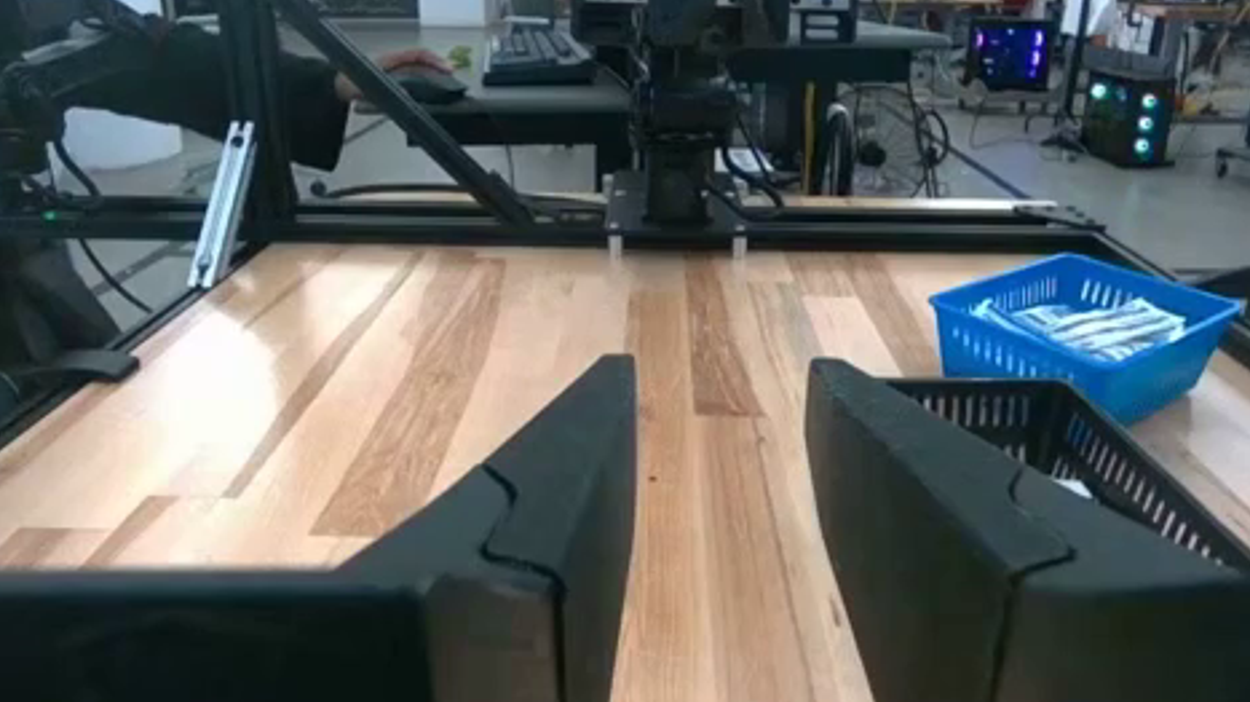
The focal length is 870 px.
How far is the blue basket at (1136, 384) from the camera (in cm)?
47.0
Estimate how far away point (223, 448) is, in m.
0.438
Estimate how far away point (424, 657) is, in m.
0.036
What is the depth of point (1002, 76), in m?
4.106
